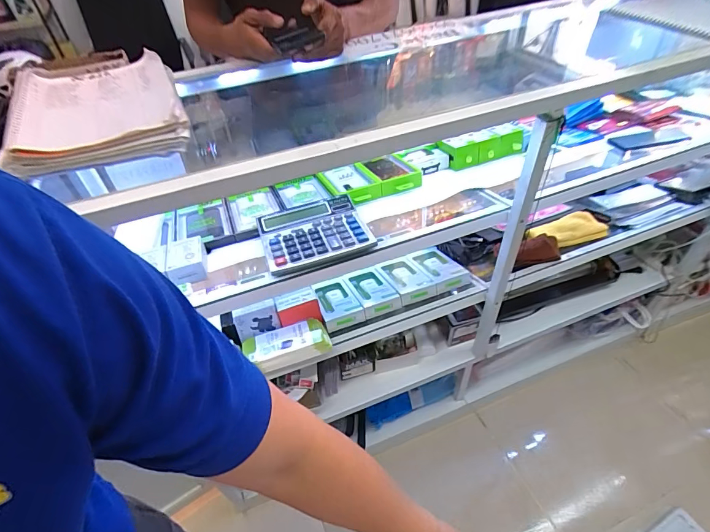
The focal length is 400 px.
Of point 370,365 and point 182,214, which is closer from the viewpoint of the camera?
point 182,214

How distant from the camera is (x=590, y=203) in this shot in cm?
120.2

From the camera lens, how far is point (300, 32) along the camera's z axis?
741 mm

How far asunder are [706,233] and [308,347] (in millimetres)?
1175

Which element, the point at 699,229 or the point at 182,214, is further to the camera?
the point at 699,229

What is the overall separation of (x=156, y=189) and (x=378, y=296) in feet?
1.83

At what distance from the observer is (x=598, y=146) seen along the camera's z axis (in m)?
1.03

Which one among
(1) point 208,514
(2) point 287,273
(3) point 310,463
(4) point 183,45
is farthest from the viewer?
(4) point 183,45

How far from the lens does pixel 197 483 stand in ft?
3.80

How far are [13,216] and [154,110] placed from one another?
445 millimetres

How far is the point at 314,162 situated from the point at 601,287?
1095 millimetres

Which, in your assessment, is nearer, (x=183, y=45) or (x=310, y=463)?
(x=310, y=463)

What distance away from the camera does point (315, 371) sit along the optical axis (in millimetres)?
946

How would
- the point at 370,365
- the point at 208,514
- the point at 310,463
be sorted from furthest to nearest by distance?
1. the point at 208,514
2. the point at 370,365
3. the point at 310,463

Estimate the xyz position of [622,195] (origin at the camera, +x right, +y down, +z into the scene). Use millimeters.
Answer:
(832, -219, 1247)

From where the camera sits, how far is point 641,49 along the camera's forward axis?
3.385 ft

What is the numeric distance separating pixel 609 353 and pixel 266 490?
1.65 meters

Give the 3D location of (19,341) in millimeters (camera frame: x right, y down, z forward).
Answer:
(-135, 30, 159)

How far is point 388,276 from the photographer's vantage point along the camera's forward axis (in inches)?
39.83

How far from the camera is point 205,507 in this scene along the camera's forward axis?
3.860ft

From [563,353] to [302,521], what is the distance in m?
1.04

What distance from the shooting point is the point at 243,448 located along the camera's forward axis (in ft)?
0.95

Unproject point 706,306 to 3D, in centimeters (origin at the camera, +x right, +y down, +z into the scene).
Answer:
(146.6, 17.0, 167.8)
